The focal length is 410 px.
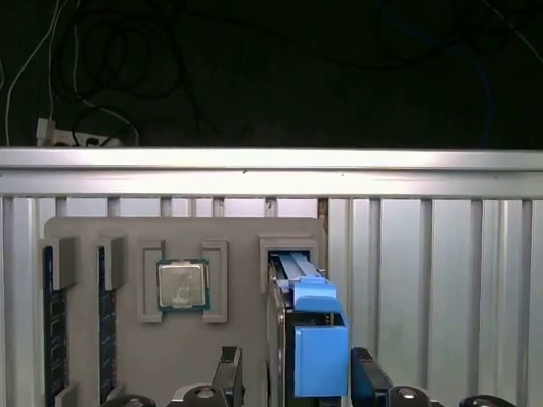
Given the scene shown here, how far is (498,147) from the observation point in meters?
1.15

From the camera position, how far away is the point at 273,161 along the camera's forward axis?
12.07 inches

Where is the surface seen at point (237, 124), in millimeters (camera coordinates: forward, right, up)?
(1132, -94, 221)

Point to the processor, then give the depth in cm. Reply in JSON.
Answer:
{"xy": [183, 285], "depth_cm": 28.8}

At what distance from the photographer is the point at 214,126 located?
1133 millimetres

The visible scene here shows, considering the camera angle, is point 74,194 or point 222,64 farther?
point 222,64

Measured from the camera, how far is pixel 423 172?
30.9 cm

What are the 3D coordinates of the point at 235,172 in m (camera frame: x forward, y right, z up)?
(0.308, -0.027, 0.024)

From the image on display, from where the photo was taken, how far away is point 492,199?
0.31 metres

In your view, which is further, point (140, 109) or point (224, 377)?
point (140, 109)

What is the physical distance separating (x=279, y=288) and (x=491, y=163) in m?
0.22

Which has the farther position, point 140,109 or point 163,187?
point 140,109

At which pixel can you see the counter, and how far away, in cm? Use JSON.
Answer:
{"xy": [458, 295], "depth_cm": 31.1}

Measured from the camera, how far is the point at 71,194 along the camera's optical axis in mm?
306

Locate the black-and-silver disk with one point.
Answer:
[276,355]

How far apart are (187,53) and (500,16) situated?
2.915 feet

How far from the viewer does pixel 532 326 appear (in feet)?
1.03

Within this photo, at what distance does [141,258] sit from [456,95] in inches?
43.50

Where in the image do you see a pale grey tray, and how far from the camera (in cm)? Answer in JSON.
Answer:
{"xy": [234, 237], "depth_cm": 29.9}

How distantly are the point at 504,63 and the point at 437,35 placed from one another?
0.692ft

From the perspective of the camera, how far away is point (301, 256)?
0.834ft
